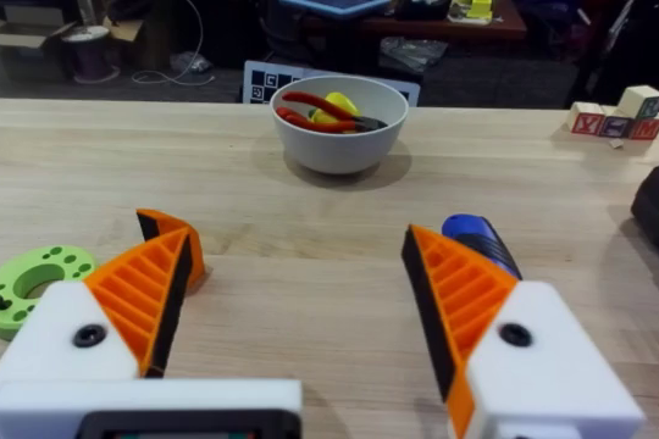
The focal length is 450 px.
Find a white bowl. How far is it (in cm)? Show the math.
Location: (331, 153)
Endpoints: (276, 124), (402, 124)
Size in pixels = 402 - 276 = 126 px
True size: about 12.7 cm
Depth = focal length * true size / size in pixels = 450 * 12.7 / 126 = 45.4 cm
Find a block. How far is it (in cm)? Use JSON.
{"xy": [641, 103], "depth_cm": 52.6}
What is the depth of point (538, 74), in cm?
294.2
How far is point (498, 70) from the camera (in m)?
3.02
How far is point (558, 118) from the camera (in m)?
0.61
